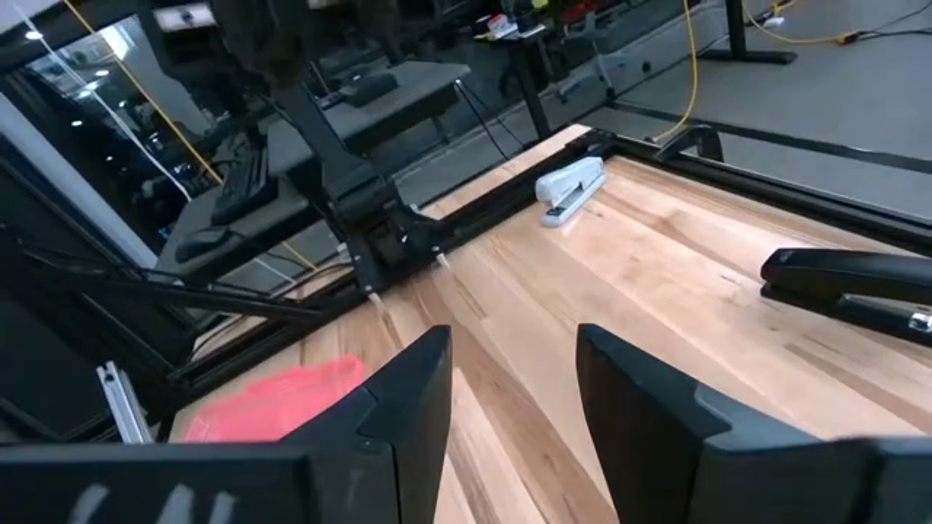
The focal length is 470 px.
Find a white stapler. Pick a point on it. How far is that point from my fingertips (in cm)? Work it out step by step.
Where the fingertips would meet: at (519, 342), depth ≈ 10.9 cm
White stapler: at (571, 187), depth ≈ 64.1 cm
Ahead = object depth - fingertip depth = 64.1 - 10.9 = 53.2 cm
Right of the fingertips ≈ 12.2 cm
Down from the fingertips ≈ -12.0 cm
Straight-line distance = √(ahead² + right² + down²) = √(53.2² + 12.2² + (-12.0)²) = 55.9 cm
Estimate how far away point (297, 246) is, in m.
1.00
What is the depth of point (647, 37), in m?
3.62
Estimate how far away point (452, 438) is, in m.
0.42
